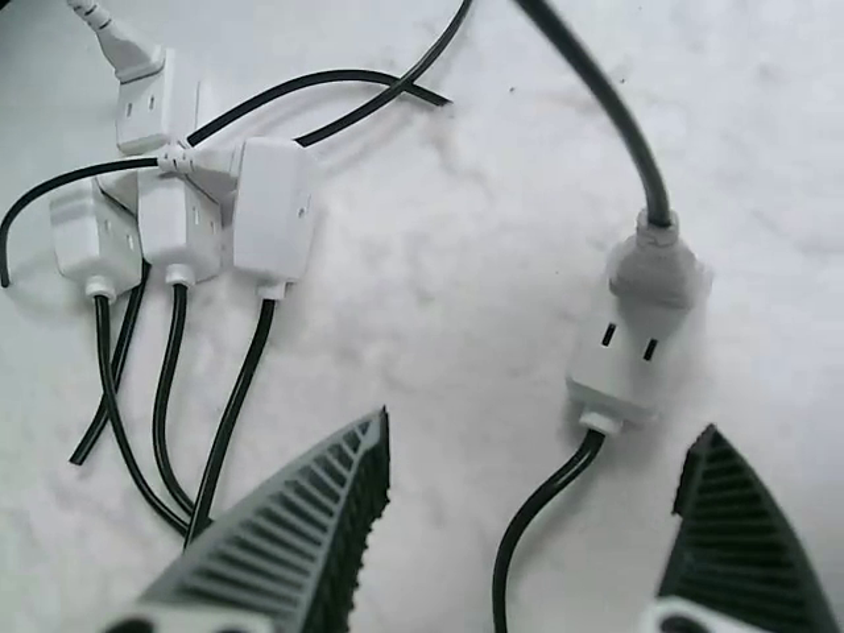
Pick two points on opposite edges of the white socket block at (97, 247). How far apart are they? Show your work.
True size ≈ 4.8 cm
Opposite edges: (87, 179), (104, 294)
Size in the image = √((104 - 87)² + (294 - 179)²) = 116 px
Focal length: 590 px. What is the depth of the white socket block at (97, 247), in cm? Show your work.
Depth = focal length · true size / size in the image = 590 · 4.8 / 116 = 24.4 cm
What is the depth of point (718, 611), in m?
0.08
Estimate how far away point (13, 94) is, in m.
0.33
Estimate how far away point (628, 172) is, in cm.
20.6
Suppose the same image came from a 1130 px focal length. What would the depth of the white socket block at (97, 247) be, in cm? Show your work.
Depth = focal length · true size / size in the image = 1130 · 4.8 / 116 = 46.8 cm
